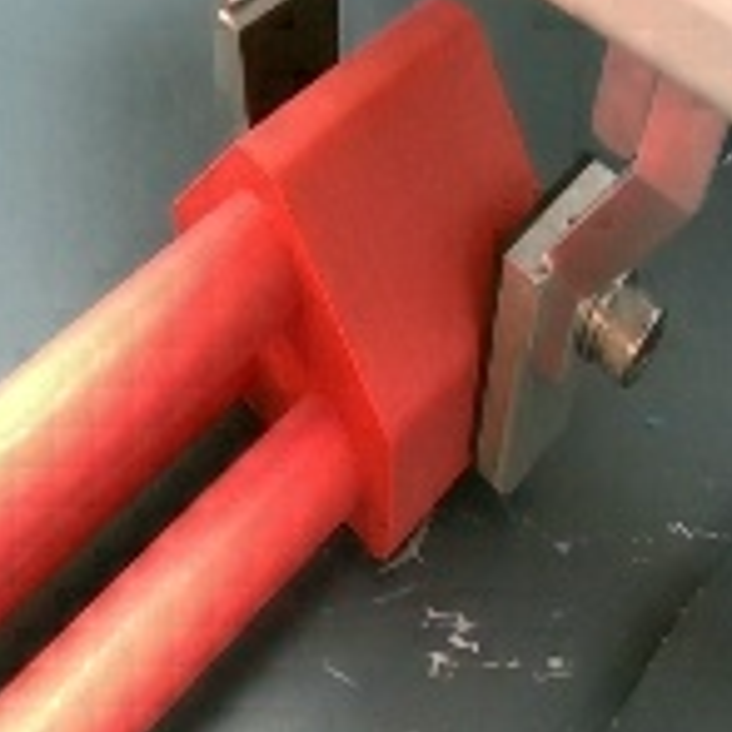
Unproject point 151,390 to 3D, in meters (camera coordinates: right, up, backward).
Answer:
(-0.031, -0.003, -0.111)

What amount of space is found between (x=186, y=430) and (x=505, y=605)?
60mm

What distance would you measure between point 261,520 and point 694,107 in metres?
0.073

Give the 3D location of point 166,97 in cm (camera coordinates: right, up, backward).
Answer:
(-4.7, 4.7, -18.6)

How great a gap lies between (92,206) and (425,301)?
85mm

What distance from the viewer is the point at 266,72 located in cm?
14.5

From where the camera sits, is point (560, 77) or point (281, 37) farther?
point (560, 77)

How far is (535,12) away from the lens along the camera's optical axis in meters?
0.212

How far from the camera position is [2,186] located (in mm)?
170

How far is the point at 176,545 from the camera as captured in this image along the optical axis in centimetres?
11.4

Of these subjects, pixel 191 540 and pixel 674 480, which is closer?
pixel 191 540

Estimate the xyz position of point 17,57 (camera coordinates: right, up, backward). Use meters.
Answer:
(-0.082, 0.055, -0.188)

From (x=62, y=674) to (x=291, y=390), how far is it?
0.168 ft

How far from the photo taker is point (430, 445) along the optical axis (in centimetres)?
12.6

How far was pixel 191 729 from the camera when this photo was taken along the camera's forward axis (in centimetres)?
12.1

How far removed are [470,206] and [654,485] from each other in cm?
5.8

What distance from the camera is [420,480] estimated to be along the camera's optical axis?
13.0 cm

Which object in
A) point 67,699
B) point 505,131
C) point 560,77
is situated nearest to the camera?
point 67,699

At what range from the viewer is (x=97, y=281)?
6.30 inches

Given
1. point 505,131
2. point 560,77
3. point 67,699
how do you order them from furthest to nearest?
1. point 560,77
2. point 505,131
3. point 67,699

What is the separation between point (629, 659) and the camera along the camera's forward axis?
0.436 feet

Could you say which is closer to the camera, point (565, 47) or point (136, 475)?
point (136, 475)
